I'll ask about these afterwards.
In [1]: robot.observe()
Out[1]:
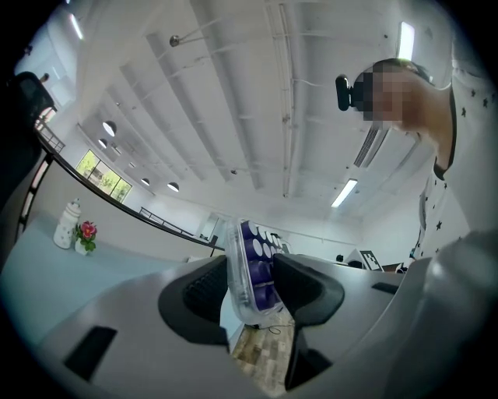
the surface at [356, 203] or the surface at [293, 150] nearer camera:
surface at [293, 150]
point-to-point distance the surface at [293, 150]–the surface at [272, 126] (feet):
2.4
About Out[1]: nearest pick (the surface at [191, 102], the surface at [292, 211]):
surface at [191, 102]
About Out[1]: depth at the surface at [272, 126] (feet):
7.8
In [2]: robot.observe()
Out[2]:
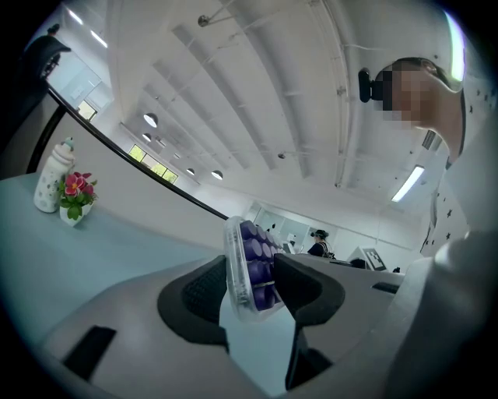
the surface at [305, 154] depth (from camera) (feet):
10.4
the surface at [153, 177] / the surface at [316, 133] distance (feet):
10.4
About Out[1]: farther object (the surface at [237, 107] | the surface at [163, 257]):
surface at [237, 107]
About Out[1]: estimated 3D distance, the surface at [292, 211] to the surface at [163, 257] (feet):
12.7
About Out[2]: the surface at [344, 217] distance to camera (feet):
9.3
